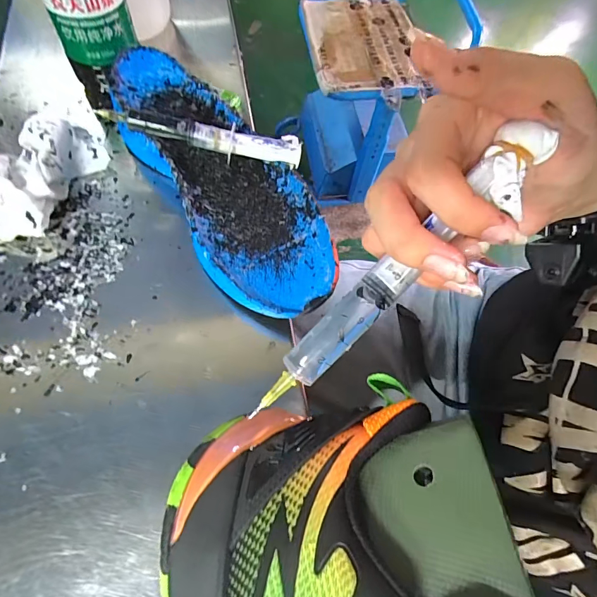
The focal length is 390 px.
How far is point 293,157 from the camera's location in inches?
12.16

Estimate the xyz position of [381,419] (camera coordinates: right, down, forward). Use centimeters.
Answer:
(3.6, 5.4, 17.2)

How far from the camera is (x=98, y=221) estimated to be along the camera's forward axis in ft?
1.017

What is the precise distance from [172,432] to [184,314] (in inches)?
3.22

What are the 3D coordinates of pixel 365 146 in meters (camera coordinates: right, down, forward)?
(0.173, -0.391, 0.998)

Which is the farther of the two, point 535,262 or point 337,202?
point 337,202

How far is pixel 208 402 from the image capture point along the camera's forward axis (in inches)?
10.30

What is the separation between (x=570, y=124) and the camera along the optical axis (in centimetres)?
14.5

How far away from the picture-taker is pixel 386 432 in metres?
0.167

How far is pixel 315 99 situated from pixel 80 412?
113.2 centimetres

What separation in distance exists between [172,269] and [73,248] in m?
0.078

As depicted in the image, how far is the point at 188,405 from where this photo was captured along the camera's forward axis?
259mm

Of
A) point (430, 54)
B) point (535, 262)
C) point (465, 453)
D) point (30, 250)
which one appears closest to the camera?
point (430, 54)

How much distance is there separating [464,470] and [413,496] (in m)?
0.022

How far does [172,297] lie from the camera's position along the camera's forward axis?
288 mm

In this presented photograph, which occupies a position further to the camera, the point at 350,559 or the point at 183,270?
the point at 183,270

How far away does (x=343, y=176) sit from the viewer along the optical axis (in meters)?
1.078

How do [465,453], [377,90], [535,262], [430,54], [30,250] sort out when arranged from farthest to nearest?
[377,90] > [30,250] > [535,262] > [465,453] > [430,54]

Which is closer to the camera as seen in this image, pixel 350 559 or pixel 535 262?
pixel 350 559

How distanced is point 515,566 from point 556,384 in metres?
0.121

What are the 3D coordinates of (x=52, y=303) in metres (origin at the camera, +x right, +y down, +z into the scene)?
(-0.176, 0.004, 0.278)

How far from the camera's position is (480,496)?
0.473ft

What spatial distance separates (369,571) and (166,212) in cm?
28.3
